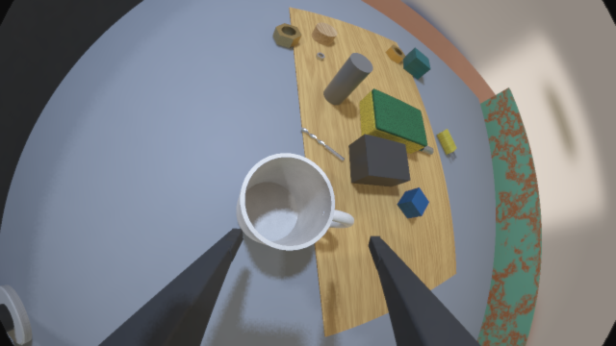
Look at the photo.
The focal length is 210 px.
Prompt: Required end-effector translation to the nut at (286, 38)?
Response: left: 3.7 centimeters / up: 18.9 centimeters / forward: 22.2 centimeters

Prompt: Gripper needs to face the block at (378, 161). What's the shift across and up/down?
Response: right: 8.3 centimeters / up: 1.5 centimeters

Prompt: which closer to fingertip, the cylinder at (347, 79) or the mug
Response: the mug

